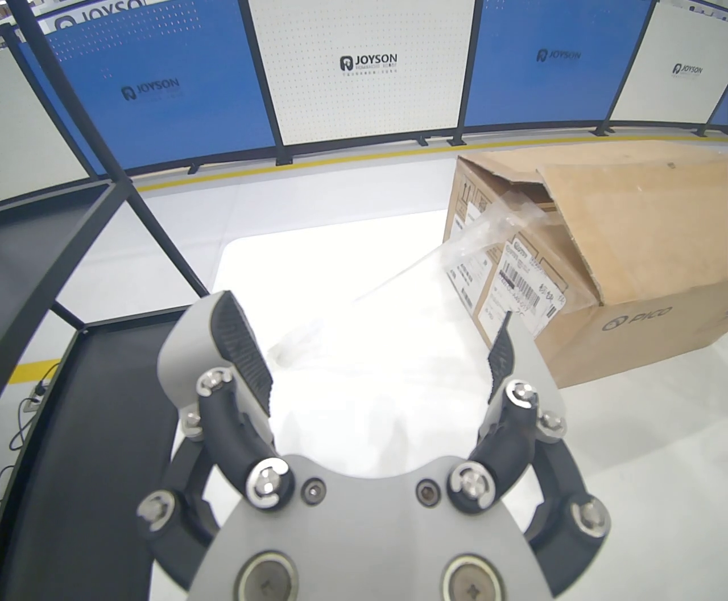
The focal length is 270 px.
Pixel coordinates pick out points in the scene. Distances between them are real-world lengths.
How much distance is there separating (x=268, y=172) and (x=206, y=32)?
87.5cm

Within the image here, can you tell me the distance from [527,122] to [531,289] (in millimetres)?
2931

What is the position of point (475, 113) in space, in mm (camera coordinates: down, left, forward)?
(-1585, -887, 2240)

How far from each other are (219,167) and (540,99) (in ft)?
9.053

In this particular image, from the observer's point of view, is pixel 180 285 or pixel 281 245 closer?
pixel 281 245

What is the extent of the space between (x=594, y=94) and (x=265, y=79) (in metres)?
2.716

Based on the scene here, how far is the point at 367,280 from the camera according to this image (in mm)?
421

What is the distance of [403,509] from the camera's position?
0.178 feet

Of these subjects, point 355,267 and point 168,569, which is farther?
point 355,267

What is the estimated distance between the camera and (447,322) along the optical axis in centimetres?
36.7

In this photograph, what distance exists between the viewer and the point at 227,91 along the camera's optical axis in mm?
1774

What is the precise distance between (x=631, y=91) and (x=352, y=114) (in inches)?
98.90

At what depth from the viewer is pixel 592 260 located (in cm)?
18.1

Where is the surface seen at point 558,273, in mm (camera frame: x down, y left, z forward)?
(-20, -142, 202)

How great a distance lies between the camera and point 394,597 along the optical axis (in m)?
0.043

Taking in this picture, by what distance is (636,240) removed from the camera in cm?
19.5

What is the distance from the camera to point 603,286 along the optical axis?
0.174m

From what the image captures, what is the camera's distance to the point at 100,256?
58.25 inches

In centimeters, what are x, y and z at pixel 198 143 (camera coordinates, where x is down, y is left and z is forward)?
(-119.2, 130.3, 198.2)

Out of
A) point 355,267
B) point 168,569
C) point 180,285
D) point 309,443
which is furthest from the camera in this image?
point 180,285

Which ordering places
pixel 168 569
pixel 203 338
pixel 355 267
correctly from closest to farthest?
pixel 168 569
pixel 203 338
pixel 355 267

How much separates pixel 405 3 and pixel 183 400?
8.228 feet

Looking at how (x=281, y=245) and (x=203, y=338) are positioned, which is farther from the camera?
(x=281, y=245)
